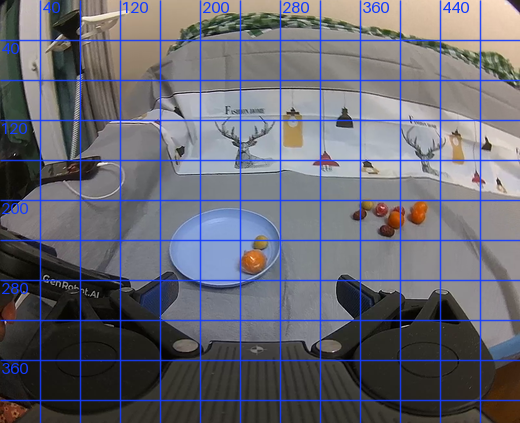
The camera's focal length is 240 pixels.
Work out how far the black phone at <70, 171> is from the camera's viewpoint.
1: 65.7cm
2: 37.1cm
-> 2
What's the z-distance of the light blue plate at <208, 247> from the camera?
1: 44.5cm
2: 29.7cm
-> 1
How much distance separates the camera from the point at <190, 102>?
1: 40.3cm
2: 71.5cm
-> 2
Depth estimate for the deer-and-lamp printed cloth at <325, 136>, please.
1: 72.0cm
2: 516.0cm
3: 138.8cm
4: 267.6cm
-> 1
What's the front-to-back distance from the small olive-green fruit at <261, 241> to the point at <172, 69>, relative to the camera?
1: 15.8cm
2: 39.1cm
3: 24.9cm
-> 3
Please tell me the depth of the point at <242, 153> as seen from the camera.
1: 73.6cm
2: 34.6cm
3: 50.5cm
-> 1
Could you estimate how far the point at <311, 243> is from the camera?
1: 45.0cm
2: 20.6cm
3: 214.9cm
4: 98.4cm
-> 1
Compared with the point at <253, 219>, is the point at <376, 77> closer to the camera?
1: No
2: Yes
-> 1
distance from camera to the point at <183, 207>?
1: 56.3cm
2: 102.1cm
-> 1
